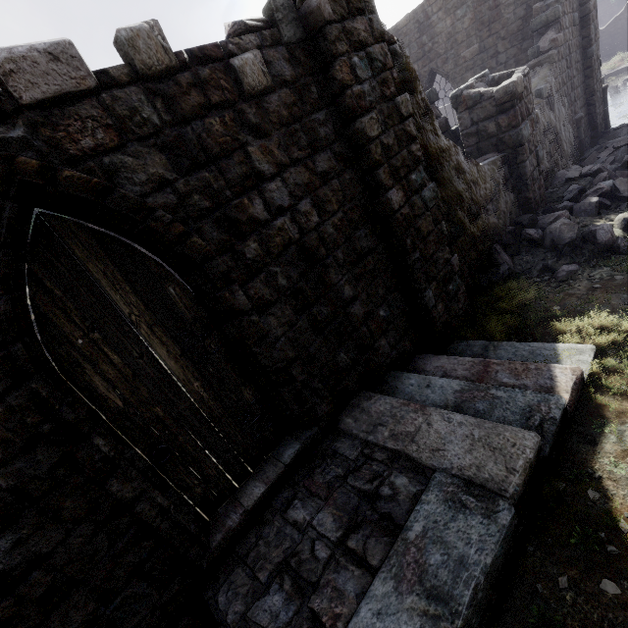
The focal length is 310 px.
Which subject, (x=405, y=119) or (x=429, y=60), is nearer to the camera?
(x=405, y=119)

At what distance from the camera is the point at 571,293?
19.5ft

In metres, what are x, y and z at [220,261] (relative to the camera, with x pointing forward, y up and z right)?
(3.41, 0.57, -1.02)

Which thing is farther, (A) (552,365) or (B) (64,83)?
(A) (552,365)

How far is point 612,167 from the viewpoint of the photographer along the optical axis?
30.5 ft

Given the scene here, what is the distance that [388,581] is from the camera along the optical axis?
2.75 m

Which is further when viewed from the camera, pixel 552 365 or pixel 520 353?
pixel 520 353

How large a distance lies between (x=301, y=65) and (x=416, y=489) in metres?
5.28

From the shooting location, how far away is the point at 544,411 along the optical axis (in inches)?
139

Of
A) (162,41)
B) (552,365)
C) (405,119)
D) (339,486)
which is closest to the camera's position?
(162,41)

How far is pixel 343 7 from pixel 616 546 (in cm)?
664

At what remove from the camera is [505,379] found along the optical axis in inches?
174

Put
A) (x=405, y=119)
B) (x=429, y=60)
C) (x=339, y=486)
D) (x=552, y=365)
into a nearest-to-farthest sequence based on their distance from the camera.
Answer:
(x=339, y=486) → (x=552, y=365) → (x=405, y=119) → (x=429, y=60)

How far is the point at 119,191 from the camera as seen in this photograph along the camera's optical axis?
2.78 m

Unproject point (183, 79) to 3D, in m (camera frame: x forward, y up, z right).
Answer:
(3.11, 2.32, -1.30)

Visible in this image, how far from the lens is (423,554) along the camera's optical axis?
2.78 m

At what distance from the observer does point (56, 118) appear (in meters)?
2.50

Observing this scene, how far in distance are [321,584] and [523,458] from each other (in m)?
2.29

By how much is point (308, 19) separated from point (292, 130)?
1379 millimetres

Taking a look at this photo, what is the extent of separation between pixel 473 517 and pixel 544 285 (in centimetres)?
506

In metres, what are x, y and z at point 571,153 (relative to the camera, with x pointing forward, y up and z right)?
(11.82, 6.04, 9.70)

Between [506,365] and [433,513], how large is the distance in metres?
2.57

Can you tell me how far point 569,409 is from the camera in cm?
371
